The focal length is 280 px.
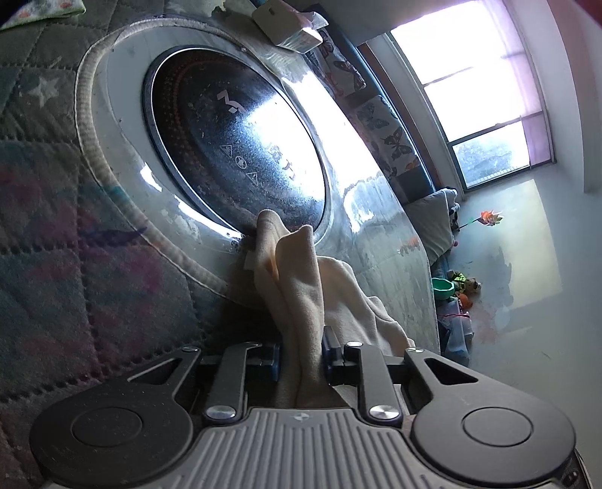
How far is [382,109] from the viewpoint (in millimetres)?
1595

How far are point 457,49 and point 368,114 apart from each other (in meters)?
1.45

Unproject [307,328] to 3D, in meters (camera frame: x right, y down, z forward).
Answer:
(0.002, 0.032, 0.136)

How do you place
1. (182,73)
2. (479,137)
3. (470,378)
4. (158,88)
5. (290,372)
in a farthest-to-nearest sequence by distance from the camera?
1. (479,137)
2. (182,73)
3. (158,88)
4. (290,372)
5. (470,378)

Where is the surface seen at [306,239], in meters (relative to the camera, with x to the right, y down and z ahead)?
(0.002, -0.014, 0.159)

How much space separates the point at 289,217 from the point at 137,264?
14.5 centimetres

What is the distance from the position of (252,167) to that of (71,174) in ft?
0.48

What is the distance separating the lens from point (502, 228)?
2.29 metres

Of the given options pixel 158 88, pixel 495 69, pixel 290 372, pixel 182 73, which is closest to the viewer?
pixel 290 372

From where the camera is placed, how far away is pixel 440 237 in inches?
85.40

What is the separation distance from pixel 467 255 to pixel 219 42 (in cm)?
275.5

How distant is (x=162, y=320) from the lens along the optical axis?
0.12m

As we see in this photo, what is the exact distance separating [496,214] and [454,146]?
0.91 meters

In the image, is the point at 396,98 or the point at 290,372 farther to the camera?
the point at 396,98

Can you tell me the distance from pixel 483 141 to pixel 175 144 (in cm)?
327.2

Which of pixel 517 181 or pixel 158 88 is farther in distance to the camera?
pixel 517 181

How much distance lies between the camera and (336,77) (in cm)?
143.6

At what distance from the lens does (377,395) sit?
0.222ft

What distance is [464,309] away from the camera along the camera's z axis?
2024 millimetres

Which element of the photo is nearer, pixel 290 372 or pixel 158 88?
pixel 290 372

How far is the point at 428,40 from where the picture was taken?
1.76 metres

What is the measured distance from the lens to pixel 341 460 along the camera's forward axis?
45 millimetres

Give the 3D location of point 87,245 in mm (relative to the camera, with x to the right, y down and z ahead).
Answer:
(-93, -8, 94)
